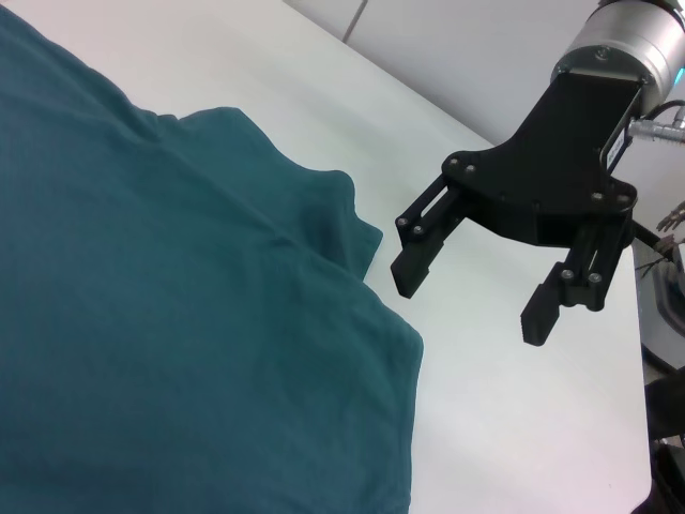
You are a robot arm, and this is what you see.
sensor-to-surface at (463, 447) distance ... 15.1 in.
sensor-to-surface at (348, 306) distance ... 16.0 in.
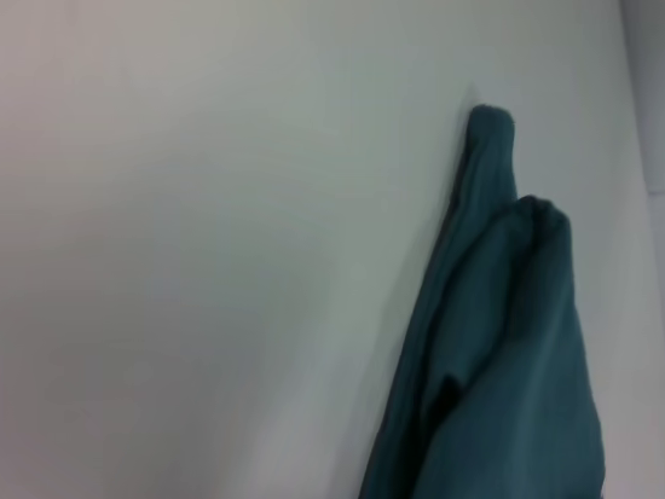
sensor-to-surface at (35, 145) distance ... 4.6 in.
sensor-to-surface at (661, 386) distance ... 39.7 in.
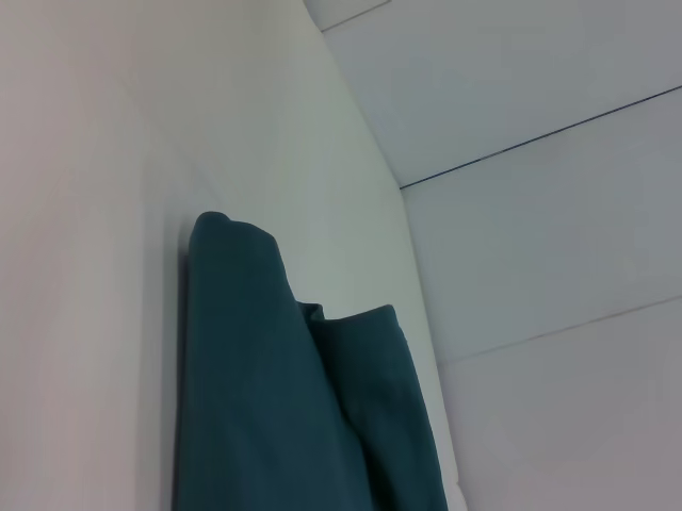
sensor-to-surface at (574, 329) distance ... 37.2 in.
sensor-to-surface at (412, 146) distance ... 44.0 in.
